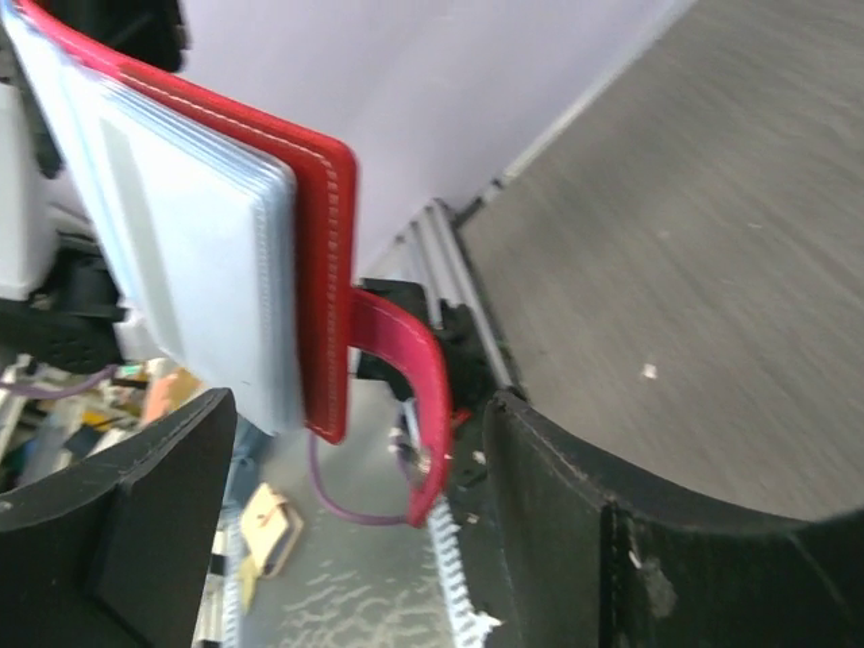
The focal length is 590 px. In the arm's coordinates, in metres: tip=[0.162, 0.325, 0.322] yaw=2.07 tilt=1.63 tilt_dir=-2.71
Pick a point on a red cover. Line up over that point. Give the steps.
Red cover: at (375, 327)
Spot straight below the gripper: (355, 401)
Gap right in the picture ~ 0.022 m
Gap up in the picture ~ 0.002 m
Picture right, in the arm's axes = (cos(yaw), sin(yaw)) = (cos(2.07), sin(2.07)) = (-0.479, 0.878)
Picture up, in the arm's axes = (-sin(yaw), cos(yaw)) = (-0.878, -0.479)
Move = gap right * picture right + gap up * picture up = 0.022 * (-0.479, 0.878) + 0.002 * (-0.878, -0.479) = (-0.012, 0.018) m
New position = tip + move = (0.162, 0.325) + (-0.012, 0.018) = (0.150, 0.343) m
Distance to move = sqrt((-0.012)**2 + 0.018**2) = 0.022 m
Lined up before the move (within 0.02 m)? 0.022 >= 0.02, so no
